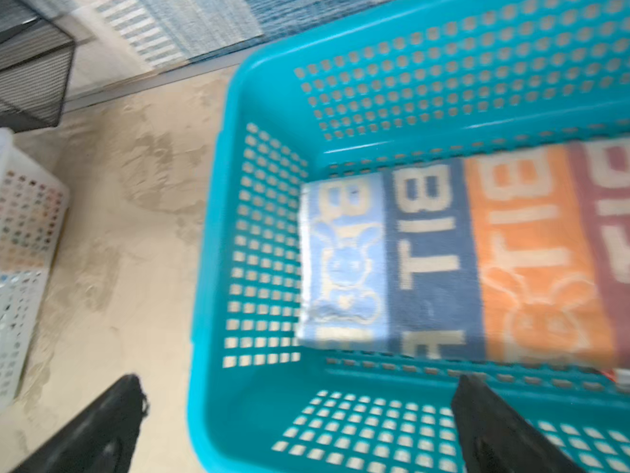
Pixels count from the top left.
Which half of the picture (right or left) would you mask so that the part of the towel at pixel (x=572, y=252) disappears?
right
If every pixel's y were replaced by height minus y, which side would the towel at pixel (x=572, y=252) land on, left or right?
right
